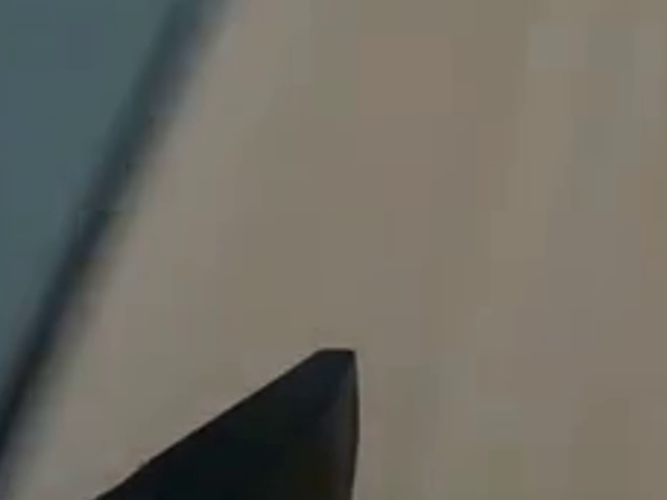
**Question:** Guess how far the spot at pixel (188,463) is from the lens.
**Answer:** 7.9 centimetres

**Question:** The spot at pixel (238,124) — depth?
**Answer:** 29.7 centimetres

**Question:** What depth does the camera see the spot at pixel (179,200) at?
**Answer:** 29.1 centimetres

**Question:** Camera distance of the spot at pixel (74,457)?
**Answer:** 27.0 centimetres

